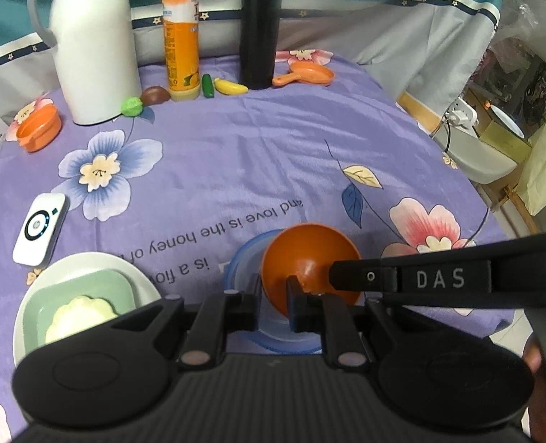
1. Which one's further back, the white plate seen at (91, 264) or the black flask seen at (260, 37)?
The black flask is further away.
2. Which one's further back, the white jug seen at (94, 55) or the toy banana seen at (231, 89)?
The toy banana is further away.
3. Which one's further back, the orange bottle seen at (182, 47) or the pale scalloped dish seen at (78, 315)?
The orange bottle is further away.
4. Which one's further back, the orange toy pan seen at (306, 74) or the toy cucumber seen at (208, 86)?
The orange toy pan is further away.
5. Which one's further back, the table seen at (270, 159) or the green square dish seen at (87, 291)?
The table is further away.
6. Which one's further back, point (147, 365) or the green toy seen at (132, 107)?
The green toy seen at (132, 107) is further away.
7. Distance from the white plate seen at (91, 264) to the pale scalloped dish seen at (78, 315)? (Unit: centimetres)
Around 5.1 centimeters, point to point.
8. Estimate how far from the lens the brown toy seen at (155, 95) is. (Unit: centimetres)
Maybe 37.7 centimeters.
